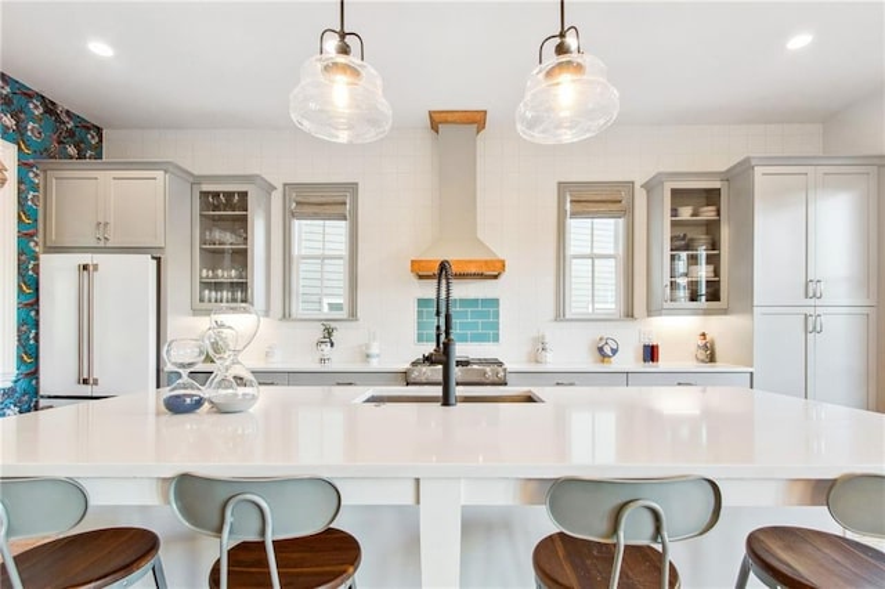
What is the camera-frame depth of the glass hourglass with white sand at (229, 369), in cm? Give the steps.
Edge pixels: (232, 304), (231, 413)
Real size parallel to the image plane ≈ 38.6 cm
Apparent size = √((232 − 231)² + (413 − 304)²) = 109 px
Focal length ≈ 470 px
Distance = focal length × real size / apparent size = 470 × 38.6 / 109 = 166.4 cm
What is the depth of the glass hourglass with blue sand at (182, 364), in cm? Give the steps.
Edge pixels: (184, 338), (183, 414)
Real size parallel to the image plane ≈ 27.0 cm
Apparent size = √((184 − 183)² + (414 − 338)²) = 76 px
Distance = focal length × real size / apparent size = 470 × 27.0 / 76 = 167.0 cm
